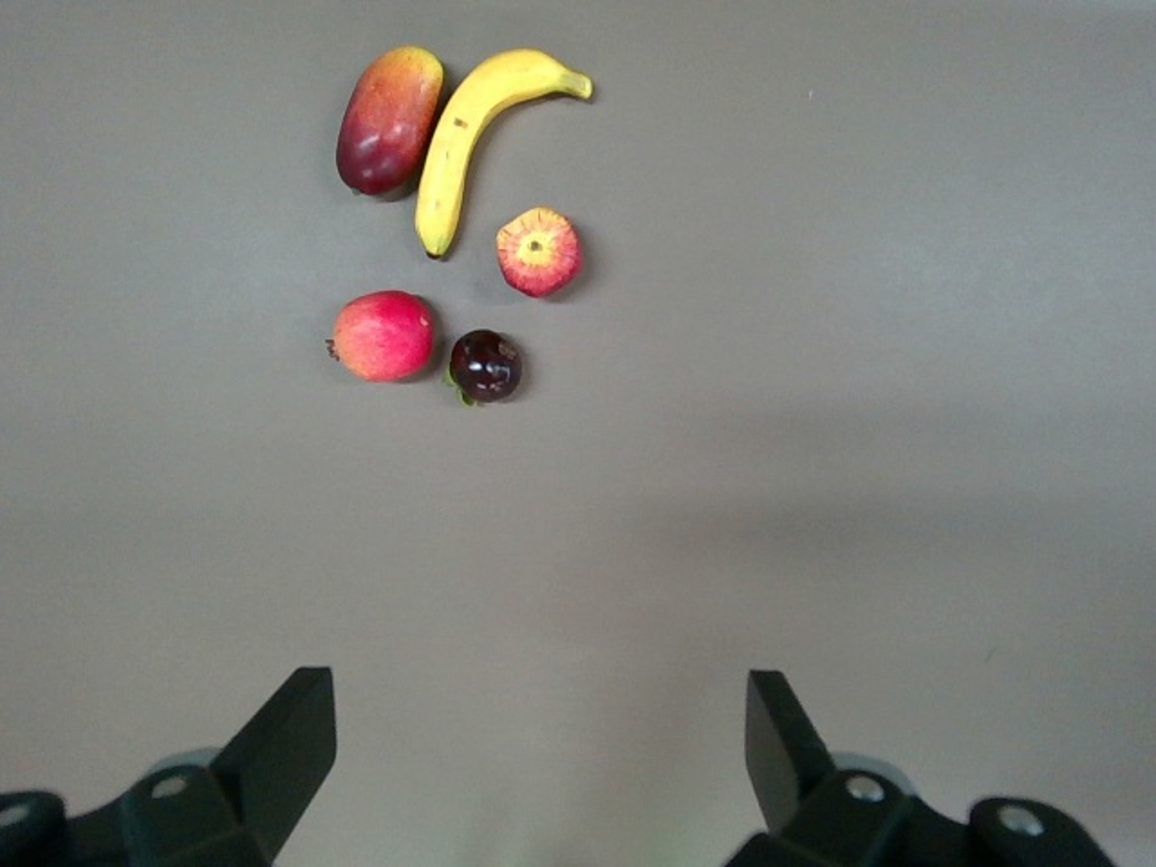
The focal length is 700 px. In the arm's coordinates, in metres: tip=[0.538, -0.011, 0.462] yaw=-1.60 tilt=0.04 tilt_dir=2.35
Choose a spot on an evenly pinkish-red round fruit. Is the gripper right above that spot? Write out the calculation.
Evenly pinkish-red round fruit: at (383, 333)
Where the gripper would land: (587, 449)
Error right in the picture ≈ -0.158 m
Error up in the picture ≈ 0.104 m
Picture right, in the arm's axes = (cos(yaw), sin(yaw)) = (cos(-1.60), sin(-1.60)) = (-0.029, -1.000)
Picture up, in the arm's axes = (-sin(yaw), cos(yaw)) = (1.000, -0.029)
Move = error right × picture right + error up × picture up = -0.158 × (-0.029, -1.000) + 0.104 × (1.000, -0.029) = (0.109, 0.155) m
Goal = tip + move = (0.538, -0.011) + (0.109, 0.155) = (0.647, 0.144) m
Length of the move = √(0.109² + 0.155²) = 0.189 m
Lined up (within 0.02 m)? 0.189 ≥ 0.02, so no
